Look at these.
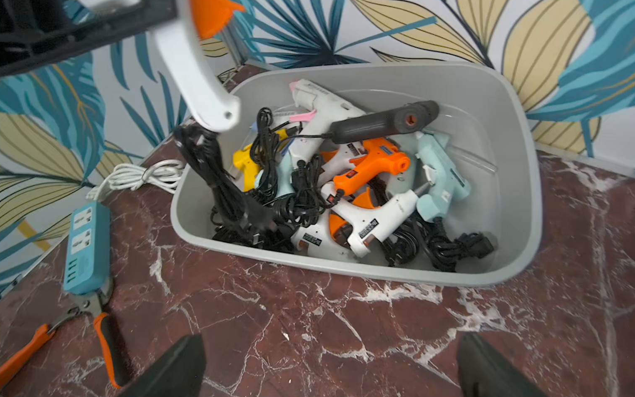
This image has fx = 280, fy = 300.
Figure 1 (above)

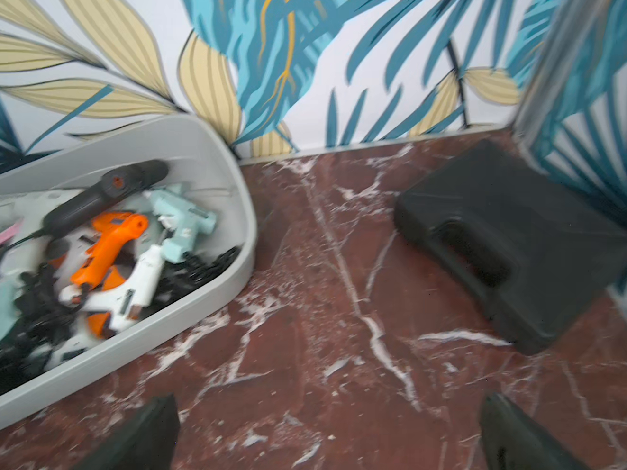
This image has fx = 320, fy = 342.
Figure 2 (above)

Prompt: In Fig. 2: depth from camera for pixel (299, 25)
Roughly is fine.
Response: Roughly 45 cm.

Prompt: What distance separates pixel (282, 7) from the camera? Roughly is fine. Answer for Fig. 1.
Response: Roughly 57 cm from the viewpoint.

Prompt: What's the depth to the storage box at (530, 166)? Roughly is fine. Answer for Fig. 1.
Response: Depth: 31 cm.

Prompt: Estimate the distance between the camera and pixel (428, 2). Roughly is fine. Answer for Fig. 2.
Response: It's about 43 cm away.

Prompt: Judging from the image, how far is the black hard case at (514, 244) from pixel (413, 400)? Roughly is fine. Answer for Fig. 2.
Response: Close to 21 cm.

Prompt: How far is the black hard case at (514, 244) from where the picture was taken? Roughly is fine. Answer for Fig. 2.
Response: 37 cm or so.

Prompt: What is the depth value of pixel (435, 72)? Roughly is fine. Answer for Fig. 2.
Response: It's roughly 51 cm from the lens.

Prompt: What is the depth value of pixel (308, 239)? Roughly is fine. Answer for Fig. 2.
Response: About 48 cm from the camera.

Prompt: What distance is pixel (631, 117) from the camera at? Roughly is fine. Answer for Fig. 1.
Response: Depth: 35 cm.

